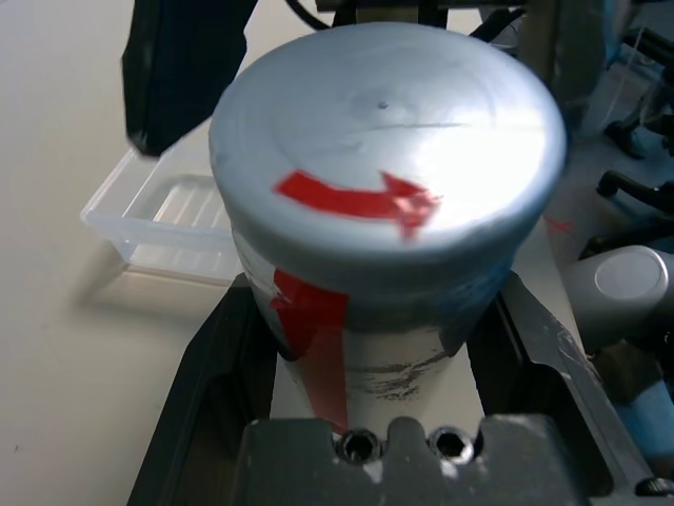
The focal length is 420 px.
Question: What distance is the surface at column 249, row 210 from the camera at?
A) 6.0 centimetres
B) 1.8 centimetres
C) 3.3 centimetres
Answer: A

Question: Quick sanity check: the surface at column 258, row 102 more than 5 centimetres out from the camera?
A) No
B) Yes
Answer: B

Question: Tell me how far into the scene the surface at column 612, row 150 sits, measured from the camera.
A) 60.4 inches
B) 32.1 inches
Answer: A

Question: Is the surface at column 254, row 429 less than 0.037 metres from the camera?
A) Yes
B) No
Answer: B

